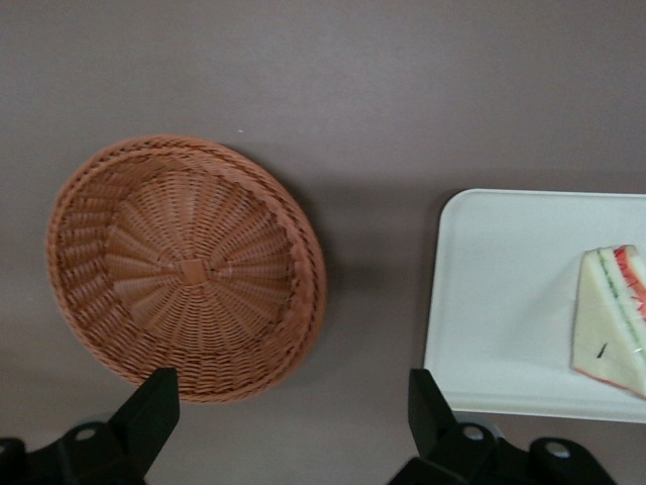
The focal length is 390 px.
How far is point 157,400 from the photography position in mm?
129

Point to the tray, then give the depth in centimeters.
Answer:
(504, 304), 43.2 centimeters

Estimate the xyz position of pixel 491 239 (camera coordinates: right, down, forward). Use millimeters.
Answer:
(175, -8, 412)

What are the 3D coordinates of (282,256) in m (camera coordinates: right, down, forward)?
(-0.047, 0.009, 0.423)

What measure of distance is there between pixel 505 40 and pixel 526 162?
0.115m

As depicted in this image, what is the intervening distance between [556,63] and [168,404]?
1.367ft

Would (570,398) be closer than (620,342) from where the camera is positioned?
No

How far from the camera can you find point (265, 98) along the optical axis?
389 mm

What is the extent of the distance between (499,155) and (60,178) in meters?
0.470

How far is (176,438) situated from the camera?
0.528 meters

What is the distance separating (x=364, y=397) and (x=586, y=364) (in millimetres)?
254

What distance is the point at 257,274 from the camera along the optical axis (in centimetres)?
43.1

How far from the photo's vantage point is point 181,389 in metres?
0.444

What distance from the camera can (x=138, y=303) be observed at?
1.497ft

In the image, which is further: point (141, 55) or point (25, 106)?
point (25, 106)

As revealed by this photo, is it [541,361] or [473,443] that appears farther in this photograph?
[541,361]

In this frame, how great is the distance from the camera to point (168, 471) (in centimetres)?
54.8

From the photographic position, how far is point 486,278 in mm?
425
